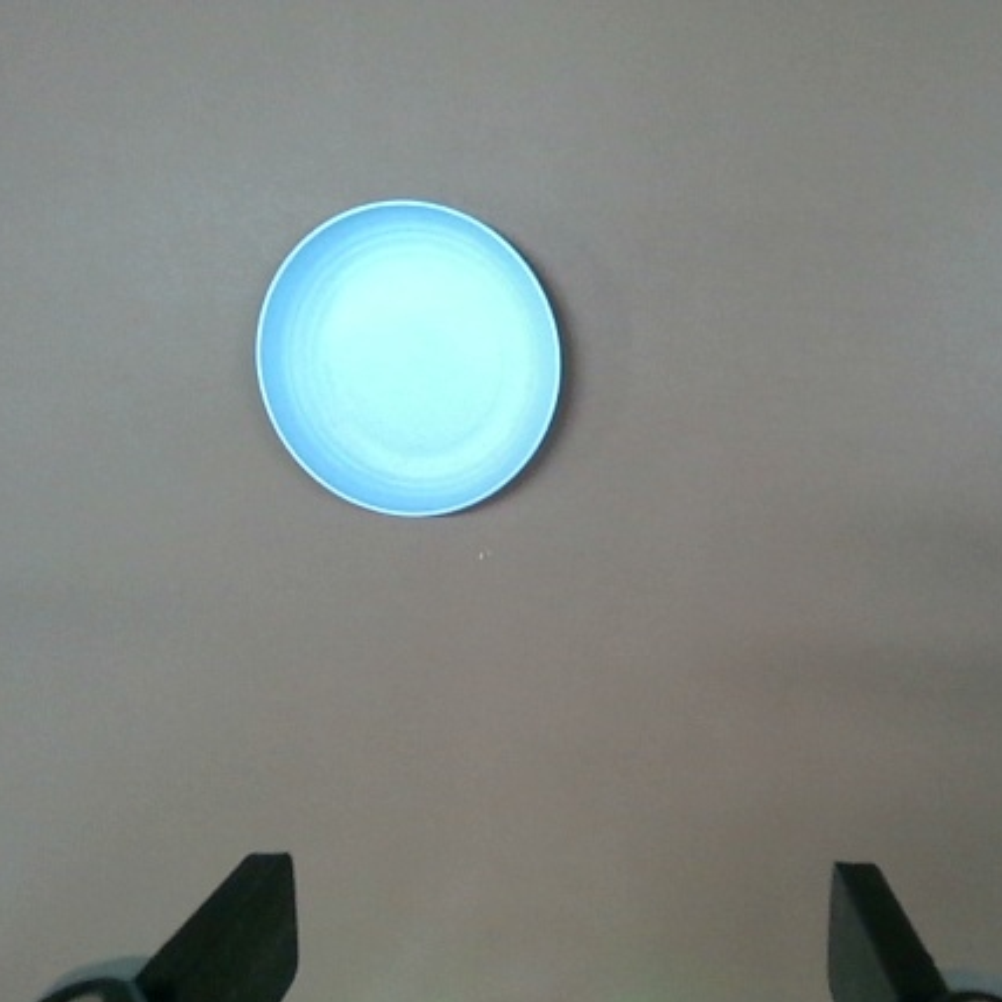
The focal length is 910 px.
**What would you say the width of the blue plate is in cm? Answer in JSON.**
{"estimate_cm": 20.1}

